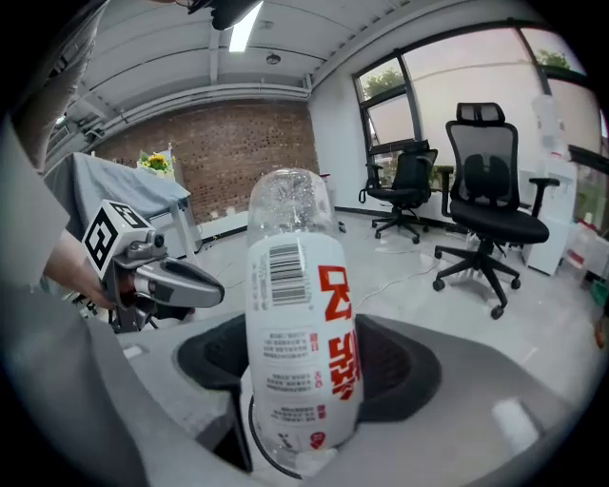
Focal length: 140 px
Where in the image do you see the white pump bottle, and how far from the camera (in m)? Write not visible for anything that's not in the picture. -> not visible
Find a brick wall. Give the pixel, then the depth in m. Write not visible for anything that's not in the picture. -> [238, 152], 2.22 metres
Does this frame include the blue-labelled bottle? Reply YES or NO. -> NO
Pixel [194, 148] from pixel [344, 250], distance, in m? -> Pixel [194, 148] and pixel [344, 250] are 2.91 metres apart.
